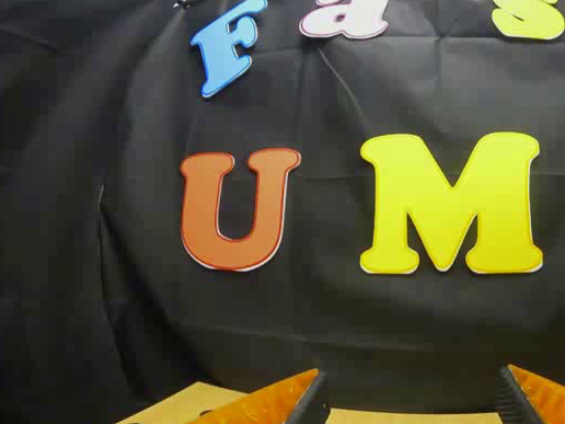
| depth to point (459, 148) | 60.7 cm |
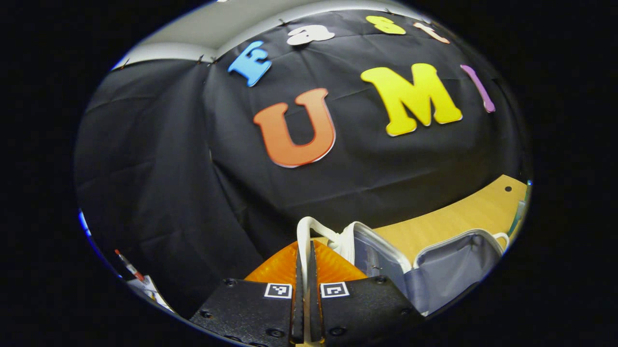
| depth to the suitcase handle at pixel (303, 241) | 12.2 cm |
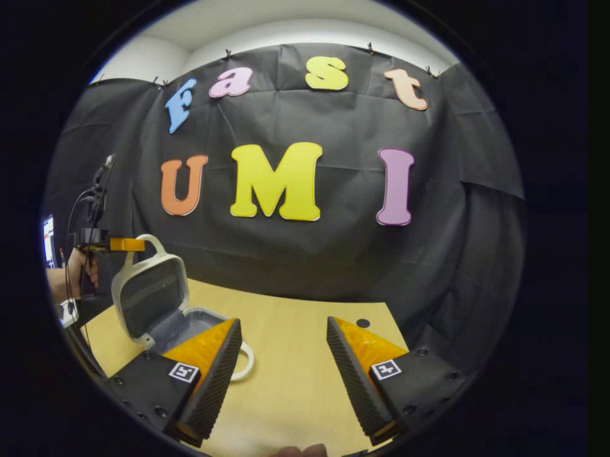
| depth to point (161, 328) | 38.7 cm |
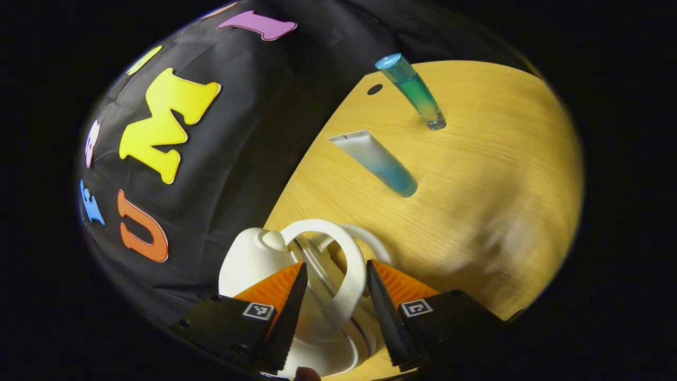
| depth to the soft flat-ended tube at pixel (373, 162) | 14.5 cm |
